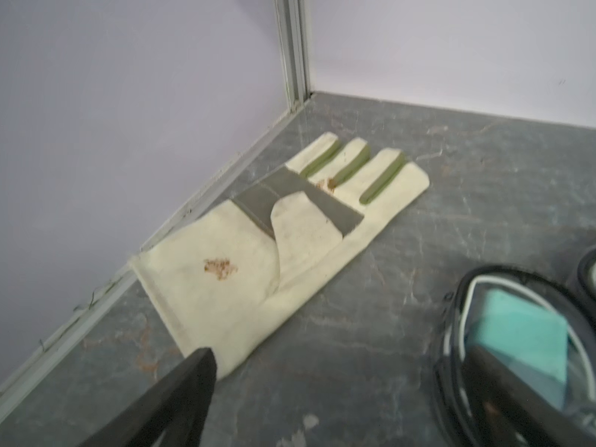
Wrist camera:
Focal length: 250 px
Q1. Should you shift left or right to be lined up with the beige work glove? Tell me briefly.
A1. The beige work glove? left.

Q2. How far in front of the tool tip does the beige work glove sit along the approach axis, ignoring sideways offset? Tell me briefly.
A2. 11.2 centimeters ahead.

